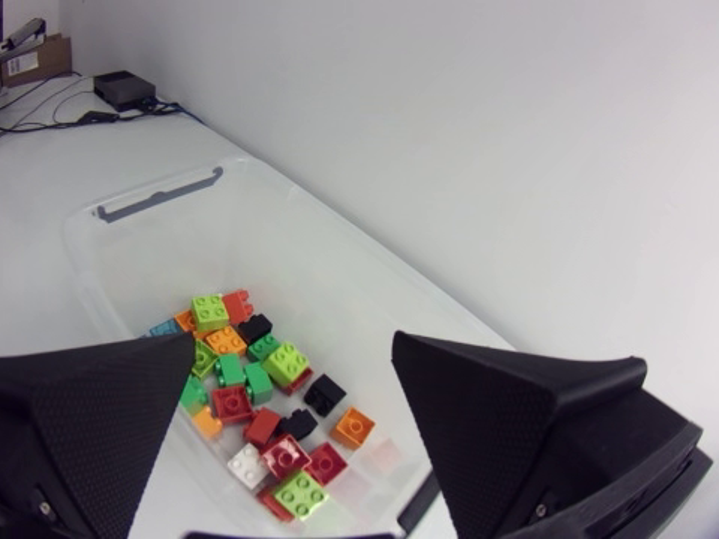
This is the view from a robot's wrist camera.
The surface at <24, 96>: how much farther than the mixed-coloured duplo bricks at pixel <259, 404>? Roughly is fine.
29 cm

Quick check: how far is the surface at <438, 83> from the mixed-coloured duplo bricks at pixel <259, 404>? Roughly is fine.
44 cm

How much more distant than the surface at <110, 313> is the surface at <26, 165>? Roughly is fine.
26 cm

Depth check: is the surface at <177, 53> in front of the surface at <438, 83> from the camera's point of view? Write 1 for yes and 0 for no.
0

